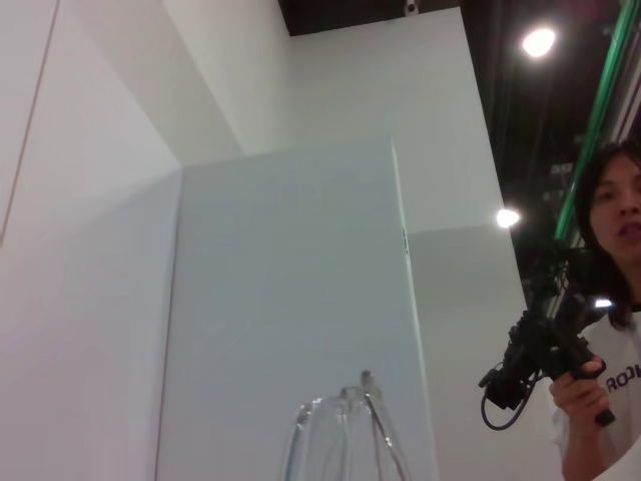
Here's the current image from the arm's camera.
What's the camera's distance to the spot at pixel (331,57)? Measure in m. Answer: around 2.51 meters
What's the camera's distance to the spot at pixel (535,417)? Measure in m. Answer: around 1.64 meters
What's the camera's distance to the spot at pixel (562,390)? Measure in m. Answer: around 0.86 meters
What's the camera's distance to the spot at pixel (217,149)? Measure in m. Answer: around 1.37 meters
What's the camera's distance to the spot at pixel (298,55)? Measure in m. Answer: around 2.56 meters
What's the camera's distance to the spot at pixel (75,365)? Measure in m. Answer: around 0.72 meters
